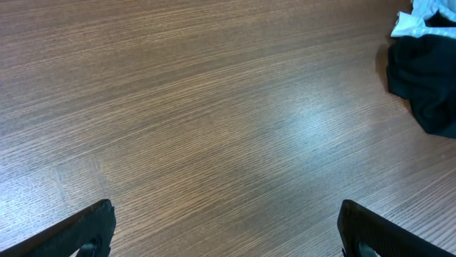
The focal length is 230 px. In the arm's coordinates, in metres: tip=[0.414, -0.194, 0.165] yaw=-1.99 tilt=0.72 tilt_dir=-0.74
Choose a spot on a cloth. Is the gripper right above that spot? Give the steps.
Cloth: pixel (422, 57)
Spot straight below the gripper: (185, 191)
Gap right in the picture ≈ 0.341 m
Gap up in the picture ≈ 0.197 m
Picture right, in the arm's axes = (cos(yaw), sin(yaw)) = (cos(-1.99), sin(-1.99)) = (-0.407, -0.913)
Picture up, in the arm's axes = (-sin(yaw), cos(yaw)) = (0.913, -0.407)
Move = gap right × picture right + gap up × picture up = 0.341 × (-0.407, -0.913) + 0.197 × (0.913, -0.407) = (0.041, -0.392) m
Target = tip + move = (0.414, -0.194) + (0.041, -0.392) = (0.455, -0.586) m
Length of the move = √(0.041² + (-0.392)²) = 0.394 m
Lined up (within 0.02 m)? 0.394 ≥ 0.02, so no
